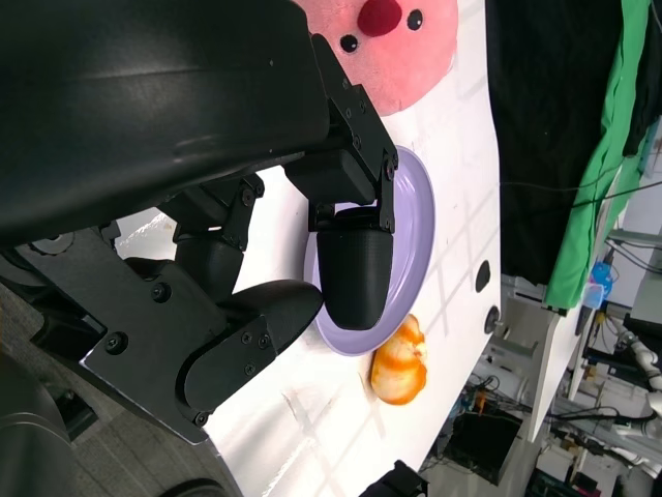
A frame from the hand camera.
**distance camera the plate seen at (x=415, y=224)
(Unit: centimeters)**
Around 45.9 centimeters

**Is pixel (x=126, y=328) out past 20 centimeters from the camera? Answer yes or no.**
No

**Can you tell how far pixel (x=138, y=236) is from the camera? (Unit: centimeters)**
Around 23.0 centimeters

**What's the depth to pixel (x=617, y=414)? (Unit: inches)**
Around 87.8 inches

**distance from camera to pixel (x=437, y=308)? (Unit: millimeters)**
Around 596 millimeters

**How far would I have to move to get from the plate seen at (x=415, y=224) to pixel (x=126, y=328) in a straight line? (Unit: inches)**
Around 16.0 inches

